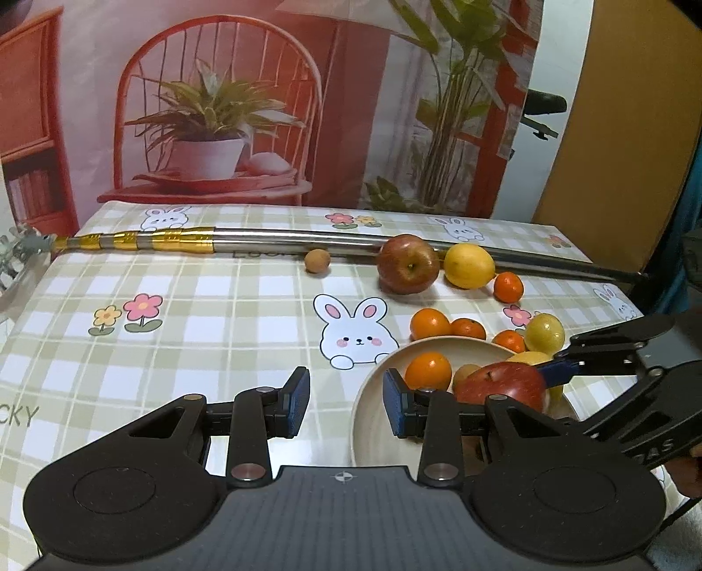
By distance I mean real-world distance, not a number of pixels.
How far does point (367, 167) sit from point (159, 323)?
1.707 feet

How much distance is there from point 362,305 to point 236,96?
1.455 feet

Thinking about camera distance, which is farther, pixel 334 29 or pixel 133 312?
pixel 334 29

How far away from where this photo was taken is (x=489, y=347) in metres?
0.248

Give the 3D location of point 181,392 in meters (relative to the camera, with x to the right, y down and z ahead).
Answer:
(-0.114, 0.069, 0.205)

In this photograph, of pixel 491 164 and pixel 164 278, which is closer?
pixel 164 278

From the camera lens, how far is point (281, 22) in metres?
0.400

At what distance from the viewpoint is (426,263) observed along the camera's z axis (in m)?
0.302

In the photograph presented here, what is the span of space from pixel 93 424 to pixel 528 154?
3.992 feet

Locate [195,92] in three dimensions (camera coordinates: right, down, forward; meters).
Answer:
(-0.256, -0.353, 0.444)

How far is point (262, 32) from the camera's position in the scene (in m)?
0.405

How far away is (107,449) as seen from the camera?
55mm

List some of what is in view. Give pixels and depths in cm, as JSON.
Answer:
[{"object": "tablecloth", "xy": [210, 324], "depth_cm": 26.0}, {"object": "lemon", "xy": [469, 266], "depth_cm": 33.0}]

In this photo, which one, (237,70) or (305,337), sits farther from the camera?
(237,70)

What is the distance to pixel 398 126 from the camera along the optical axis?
584mm

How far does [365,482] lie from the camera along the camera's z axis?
0.189 ft

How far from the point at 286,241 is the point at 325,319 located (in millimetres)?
108

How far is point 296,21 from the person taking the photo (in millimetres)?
405
